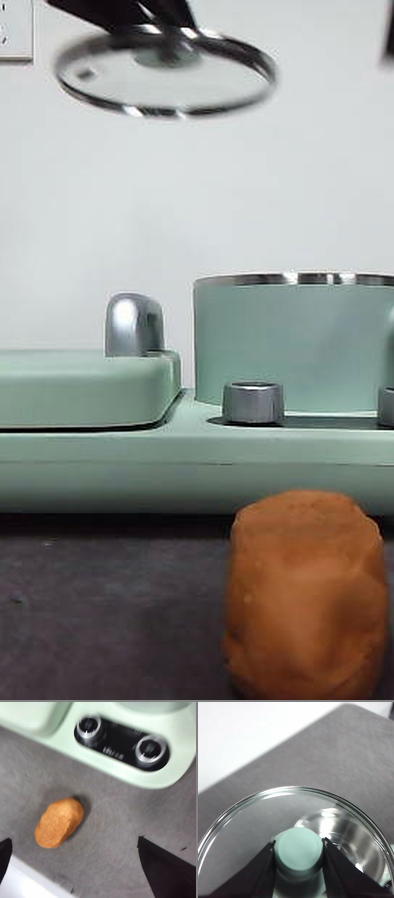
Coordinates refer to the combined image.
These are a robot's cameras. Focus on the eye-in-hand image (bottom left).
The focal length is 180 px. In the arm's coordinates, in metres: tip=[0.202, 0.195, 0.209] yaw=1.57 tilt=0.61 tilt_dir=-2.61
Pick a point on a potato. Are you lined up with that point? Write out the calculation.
Potato: pixel (59, 823)
Spot straight below the gripper: (112, 833)
Error right in the image ~ -0.072 m
Error up in the image ~ 0.015 m
Image right, in the arm's axes = (cos(yaw), sin(yaw)) = (cos(1.57), sin(1.57)) = (0.001, 1.000)
Image up, in the arm's axes = (-sin(yaw), cos(yaw)) = (-1.000, 0.001)
Move = error right * image right + error up * image up = -0.072 * (0.001, 1.000) + 0.015 * (-1.000, 0.001) = (-0.015, -0.072) m
New position = tip + move = (0.202, 0.195) + (-0.015, -0.072) = (0.187, 0.123) m
Length of the move = sqrt((-0.015)**2 + (-0.072)**2) = 0.074 m
Lined up (within 0.02 m)? 0.074 >= 0.02, so no
